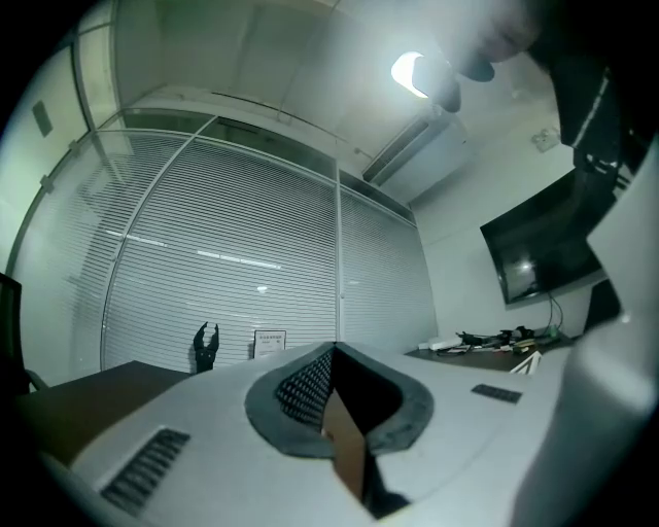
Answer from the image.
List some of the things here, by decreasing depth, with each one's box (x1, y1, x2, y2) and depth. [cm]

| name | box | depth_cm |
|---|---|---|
| white air conditioner | [363, 112, 471, 203] | 119.0 |
| white window blind | [341, 189, 437, 352] | 117.2 |
| white framed sign | [253, 330, 286, 358] | 58.5 |

